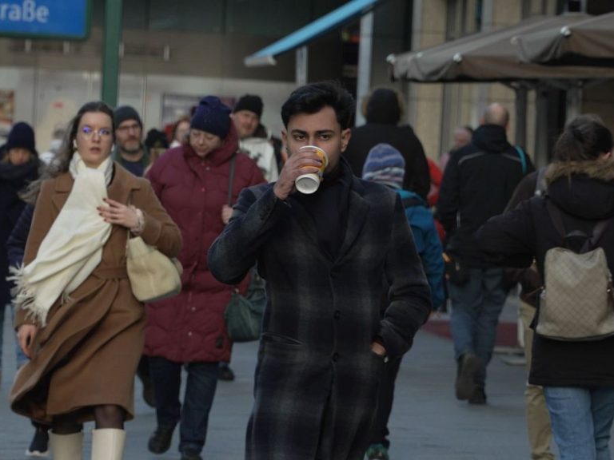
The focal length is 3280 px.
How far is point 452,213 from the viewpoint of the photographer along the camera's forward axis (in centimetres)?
2125

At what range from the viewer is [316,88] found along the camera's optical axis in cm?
903

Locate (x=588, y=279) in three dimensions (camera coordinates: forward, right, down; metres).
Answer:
(11.66, 1.00, 0.17)

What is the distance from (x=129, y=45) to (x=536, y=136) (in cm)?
2621

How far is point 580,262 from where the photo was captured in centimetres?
1169

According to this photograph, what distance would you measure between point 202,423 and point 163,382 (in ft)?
1.39

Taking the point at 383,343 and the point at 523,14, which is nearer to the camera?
the point at 383,343

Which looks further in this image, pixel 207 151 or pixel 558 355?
pixel 207 151

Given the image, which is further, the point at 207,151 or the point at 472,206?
the point at 472,206

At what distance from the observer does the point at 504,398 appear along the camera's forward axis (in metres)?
21.3

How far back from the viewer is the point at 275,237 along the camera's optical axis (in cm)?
909

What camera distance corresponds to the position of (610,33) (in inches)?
714

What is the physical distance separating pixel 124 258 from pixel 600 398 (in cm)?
234

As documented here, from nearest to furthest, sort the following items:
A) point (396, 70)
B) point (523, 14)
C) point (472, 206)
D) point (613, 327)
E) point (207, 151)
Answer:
point (613, 327) → point (207, 151) → point (472, 206) → point (396, 70) → point (523, 14)

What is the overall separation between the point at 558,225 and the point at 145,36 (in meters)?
45.0

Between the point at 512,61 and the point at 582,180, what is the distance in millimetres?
12362

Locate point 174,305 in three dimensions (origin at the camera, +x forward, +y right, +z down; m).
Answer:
(16.05, -0.65, 0.37)

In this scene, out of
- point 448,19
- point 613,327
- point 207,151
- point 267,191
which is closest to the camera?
point 267,191

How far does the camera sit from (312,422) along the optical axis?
29.7 ft

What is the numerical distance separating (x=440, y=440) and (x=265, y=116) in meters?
38.6

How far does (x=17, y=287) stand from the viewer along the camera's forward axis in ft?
43.1

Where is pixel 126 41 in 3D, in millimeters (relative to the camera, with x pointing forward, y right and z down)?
(56436, -3102, -3239)

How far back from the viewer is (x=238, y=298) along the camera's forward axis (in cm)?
1600
